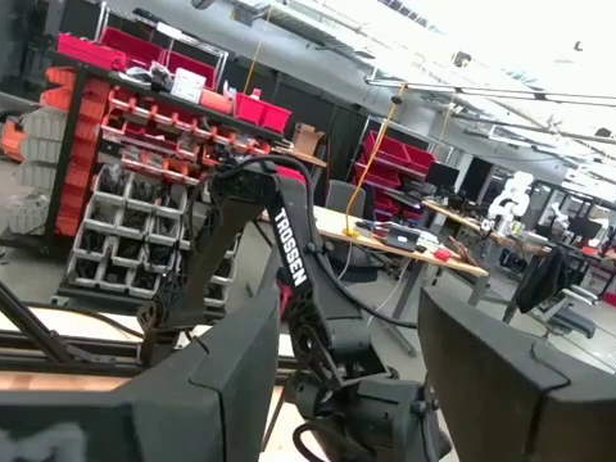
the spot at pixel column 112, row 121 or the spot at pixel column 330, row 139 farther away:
The spot at pixel column 330, row 139
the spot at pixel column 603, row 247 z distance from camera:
4.7 m
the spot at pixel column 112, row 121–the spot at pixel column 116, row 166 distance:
0.2 m
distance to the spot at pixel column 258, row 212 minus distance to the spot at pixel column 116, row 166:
-1.6 m
